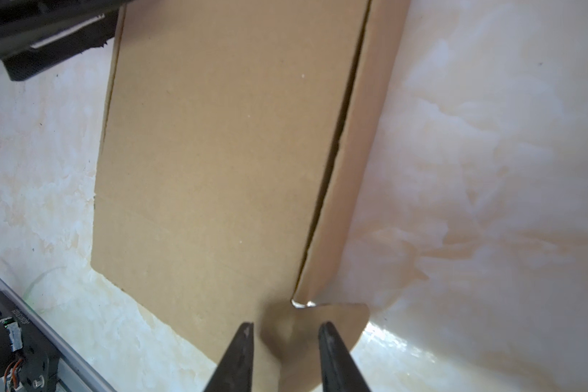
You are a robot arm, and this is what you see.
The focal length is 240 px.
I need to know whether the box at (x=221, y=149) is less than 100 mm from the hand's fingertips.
Yes
